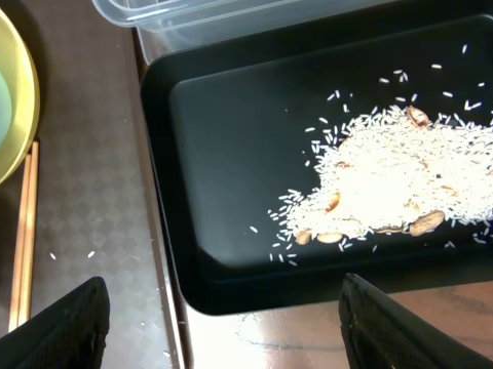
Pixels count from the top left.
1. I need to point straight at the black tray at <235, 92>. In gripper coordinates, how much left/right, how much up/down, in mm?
13mm right, 27mm up
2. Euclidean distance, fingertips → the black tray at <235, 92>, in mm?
196mm
